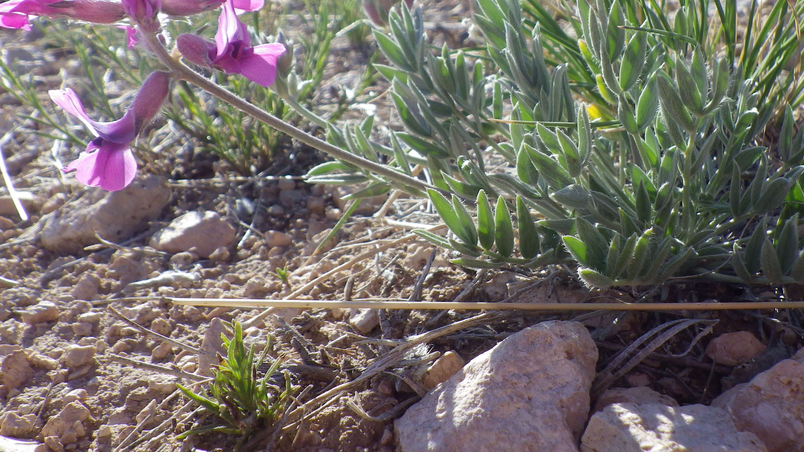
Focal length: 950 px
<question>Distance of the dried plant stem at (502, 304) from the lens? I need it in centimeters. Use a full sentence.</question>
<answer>The dried plant stem at (502, 304) lies at roughly 18.0 cm from the camera.</answer>
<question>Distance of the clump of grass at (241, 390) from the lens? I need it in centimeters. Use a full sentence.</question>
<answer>The clump of grass at (241, 390) lies at roughly 16.8 cm from the camera.</answer>
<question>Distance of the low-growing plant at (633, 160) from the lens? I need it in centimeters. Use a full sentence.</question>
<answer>The low-growing plant at (633, 160) lies at roughly 19.2 cm from the camera.</answer>
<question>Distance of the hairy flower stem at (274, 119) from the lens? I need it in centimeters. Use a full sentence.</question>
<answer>The hairy flower stem at (274, 119) lies at roughly 16.3 cm from the camera.</answer>
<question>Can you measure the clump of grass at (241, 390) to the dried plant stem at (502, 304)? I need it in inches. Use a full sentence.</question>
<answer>Measured in 3D, the distance from the clump of grass at (241, 390) to the dried plant stem at (502, 304) is 1.9 in.</answer>
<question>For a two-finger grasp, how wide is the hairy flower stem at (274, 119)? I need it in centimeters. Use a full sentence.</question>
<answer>The span of the hairy flower stem at (274, 119) from edge to edge is 0.2 cm.</answer>
